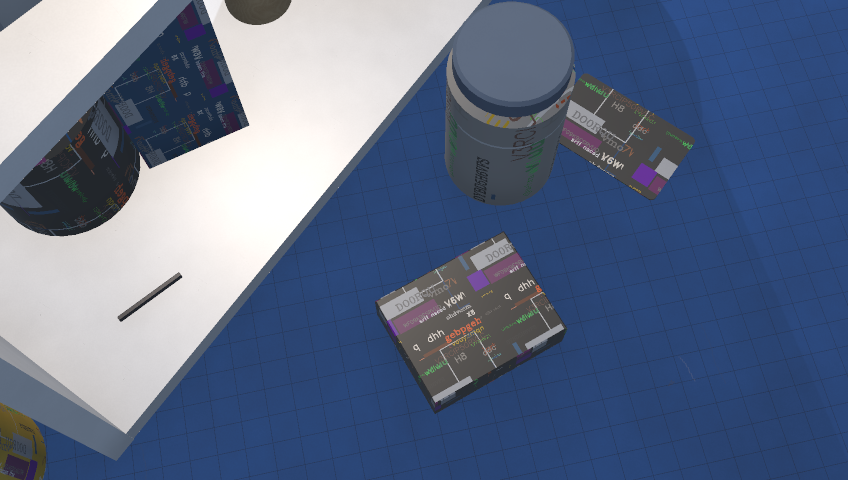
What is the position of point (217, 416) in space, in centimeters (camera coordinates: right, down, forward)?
(-12.0, 10.3, 56.9)

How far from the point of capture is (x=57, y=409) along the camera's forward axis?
18.09 inches

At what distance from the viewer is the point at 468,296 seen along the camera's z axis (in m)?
0.56

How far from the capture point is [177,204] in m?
0.60

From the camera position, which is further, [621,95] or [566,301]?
[621,95]

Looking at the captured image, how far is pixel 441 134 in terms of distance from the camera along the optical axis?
2.083 ft

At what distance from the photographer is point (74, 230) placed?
0.58 meters

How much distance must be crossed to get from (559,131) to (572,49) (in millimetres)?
58

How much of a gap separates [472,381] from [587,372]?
2.98 inches

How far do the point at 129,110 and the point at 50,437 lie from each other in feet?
0.64

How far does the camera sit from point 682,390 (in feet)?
1.88

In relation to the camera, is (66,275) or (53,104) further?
(66,275)

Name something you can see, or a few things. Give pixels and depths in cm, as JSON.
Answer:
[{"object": "jar", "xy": [507, 101], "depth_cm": 49.8}]

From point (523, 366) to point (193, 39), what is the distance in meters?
0.26

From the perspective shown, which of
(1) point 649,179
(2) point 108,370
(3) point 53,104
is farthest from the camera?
(1) point 649,179

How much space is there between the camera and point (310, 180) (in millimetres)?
607

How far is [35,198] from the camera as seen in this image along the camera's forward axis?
0.54 m

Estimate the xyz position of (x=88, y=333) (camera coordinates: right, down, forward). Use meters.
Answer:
(-0.197, 0.055, 0.572)
